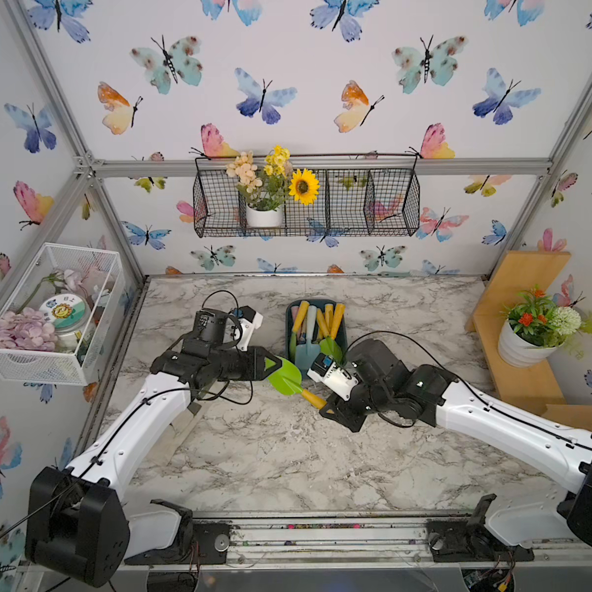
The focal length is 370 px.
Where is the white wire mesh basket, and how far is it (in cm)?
(57, 322), 65.4 cm
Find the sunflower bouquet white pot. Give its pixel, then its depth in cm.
(267, 183), 87.8 cm
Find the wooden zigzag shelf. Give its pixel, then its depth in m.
(501, 275), 0.919 m
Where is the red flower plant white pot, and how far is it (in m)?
(531, 331), 0.832 m
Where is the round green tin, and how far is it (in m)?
(67, 312), 0.666 m
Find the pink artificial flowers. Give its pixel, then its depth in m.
(28, 329), 0.608 m
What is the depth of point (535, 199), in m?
1.01
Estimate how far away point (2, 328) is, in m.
0.60
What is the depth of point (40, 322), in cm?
63.2
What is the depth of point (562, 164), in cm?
93.2
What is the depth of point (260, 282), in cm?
122.5
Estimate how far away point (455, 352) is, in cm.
105.6
